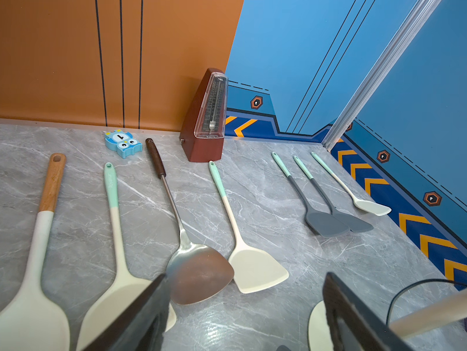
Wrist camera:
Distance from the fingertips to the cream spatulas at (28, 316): 289 mm.
